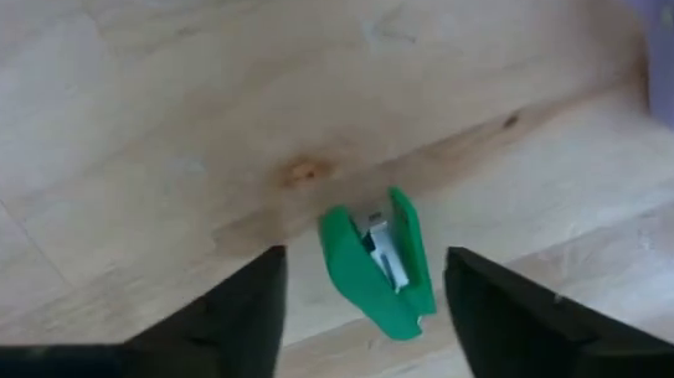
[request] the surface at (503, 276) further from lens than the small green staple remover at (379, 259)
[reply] no
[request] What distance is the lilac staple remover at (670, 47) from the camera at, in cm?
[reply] Estimated at 9.8 cm.
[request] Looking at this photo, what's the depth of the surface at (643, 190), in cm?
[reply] It's about 12.5 cm away.
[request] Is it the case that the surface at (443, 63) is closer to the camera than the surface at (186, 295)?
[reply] yes
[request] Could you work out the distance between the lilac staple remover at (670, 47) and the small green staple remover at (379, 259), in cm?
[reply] Around 8.9 cm.
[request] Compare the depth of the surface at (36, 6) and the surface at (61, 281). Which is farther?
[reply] It would be the surface at (61, 281).
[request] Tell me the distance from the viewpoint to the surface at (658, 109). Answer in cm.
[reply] The surface at (658, 109) sits about 11.2 cm away.
